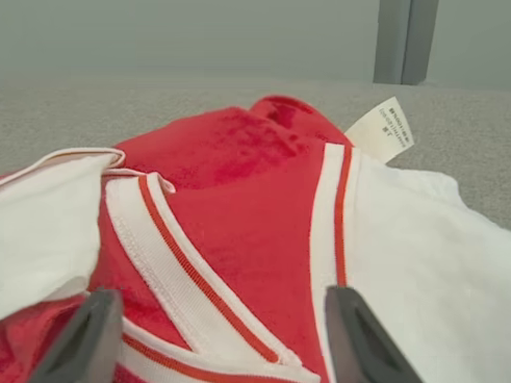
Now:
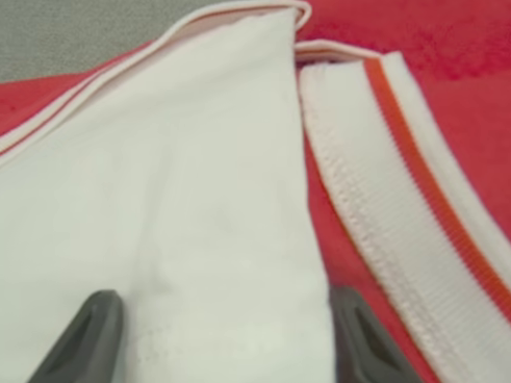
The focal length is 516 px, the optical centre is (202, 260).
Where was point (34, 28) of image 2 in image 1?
out of view
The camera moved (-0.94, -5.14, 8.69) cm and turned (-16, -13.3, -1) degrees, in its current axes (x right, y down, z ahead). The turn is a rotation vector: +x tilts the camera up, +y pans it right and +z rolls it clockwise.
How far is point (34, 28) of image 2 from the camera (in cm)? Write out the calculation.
In image 1: out of view, so can't triangulate
Estimated depth ≈ 25.9 cm
